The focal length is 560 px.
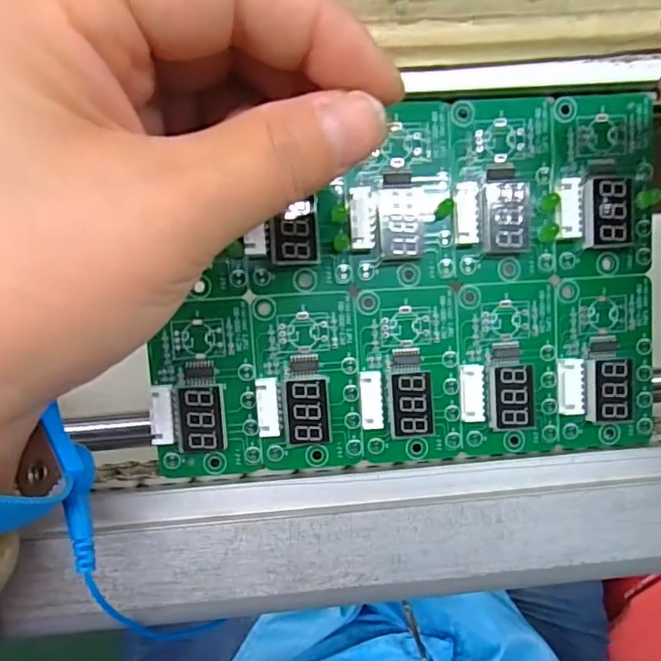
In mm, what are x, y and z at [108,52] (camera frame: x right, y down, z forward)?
(-41, -50, 115)

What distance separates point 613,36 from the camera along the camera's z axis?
0.195 m

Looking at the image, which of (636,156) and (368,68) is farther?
(636,156)

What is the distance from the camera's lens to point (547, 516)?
191 mm

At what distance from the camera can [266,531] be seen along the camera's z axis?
0.616ft

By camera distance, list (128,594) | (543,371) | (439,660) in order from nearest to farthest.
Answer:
(128,594) < (543,371) < (439,660)

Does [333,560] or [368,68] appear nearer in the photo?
[368,68]

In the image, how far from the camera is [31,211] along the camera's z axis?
0.104 metres

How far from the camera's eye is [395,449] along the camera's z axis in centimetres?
20.2

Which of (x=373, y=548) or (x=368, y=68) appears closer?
(x=368, y=68)

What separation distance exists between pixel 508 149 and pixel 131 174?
5.65 inches

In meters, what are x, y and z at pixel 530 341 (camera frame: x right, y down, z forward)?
(0.074, 0.005, 0.205)

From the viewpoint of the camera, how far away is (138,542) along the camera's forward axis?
0.186m

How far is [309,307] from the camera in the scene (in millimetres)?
203

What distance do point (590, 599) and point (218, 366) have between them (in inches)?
13.37

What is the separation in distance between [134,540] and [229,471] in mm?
39

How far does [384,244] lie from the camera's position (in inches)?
8.07

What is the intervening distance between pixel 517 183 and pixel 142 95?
13.1 cm

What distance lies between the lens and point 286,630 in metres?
0.337

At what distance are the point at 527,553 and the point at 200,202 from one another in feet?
0.530

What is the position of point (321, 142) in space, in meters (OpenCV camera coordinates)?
(-0.002, -0.041, 0.133)

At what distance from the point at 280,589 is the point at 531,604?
0.261m

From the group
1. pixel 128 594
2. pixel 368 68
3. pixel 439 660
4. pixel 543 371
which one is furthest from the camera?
pixel 439 660
